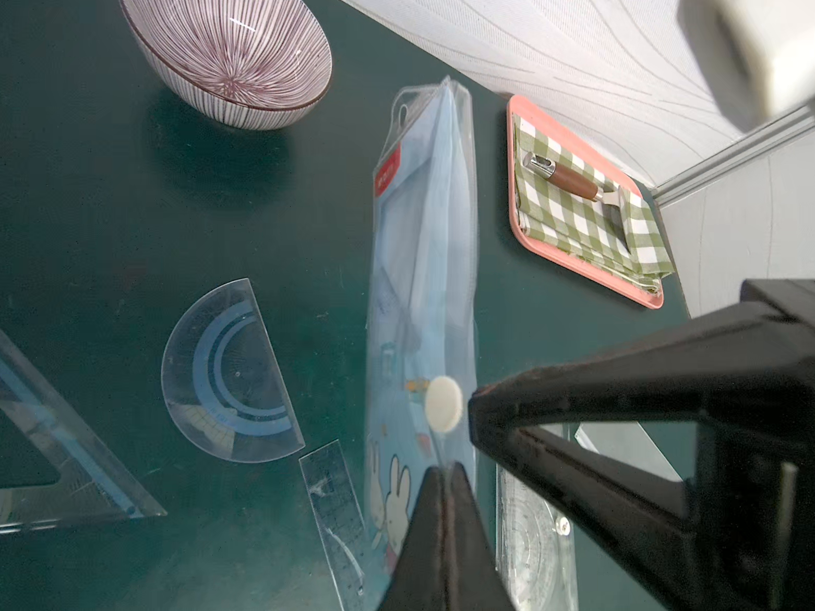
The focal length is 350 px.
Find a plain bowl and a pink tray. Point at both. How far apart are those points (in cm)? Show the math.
Plain bowl: pixel (236, 47), depth: about 24.8 cm
Pink tray: pixel (521, 106), depth: about 45.4 cm
Gap in the image plane: about 25.7 cm
Depth gap = 45.4 - 24.8 = 20.6 cm
Distance = sqrt(gap in the image plane^2 + depth gap^2) = sqrt(25.7^2 + 20.6^2) = 32.9 cm
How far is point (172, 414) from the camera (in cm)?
18.4
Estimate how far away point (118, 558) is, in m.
0.159
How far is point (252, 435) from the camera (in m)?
0.201
